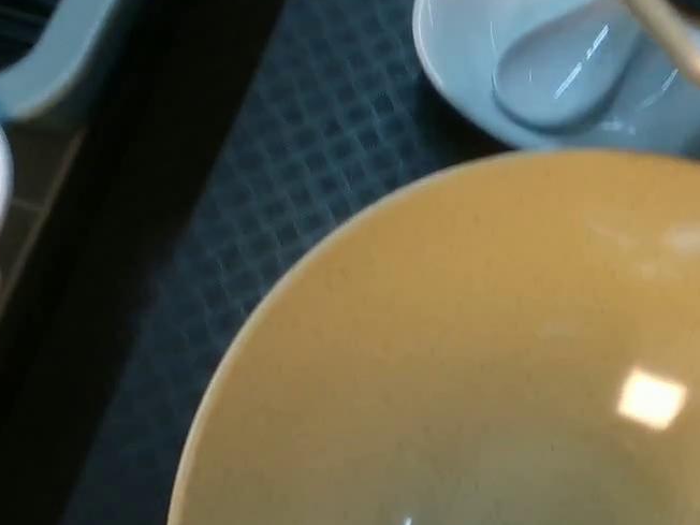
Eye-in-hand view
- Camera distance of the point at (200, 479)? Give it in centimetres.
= 25.2
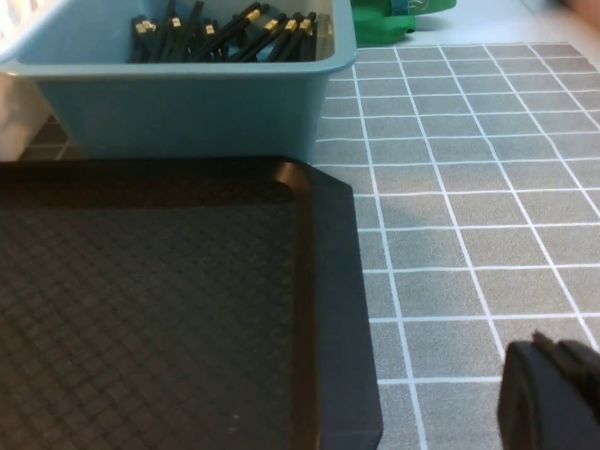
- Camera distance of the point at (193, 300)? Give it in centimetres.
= 30.7
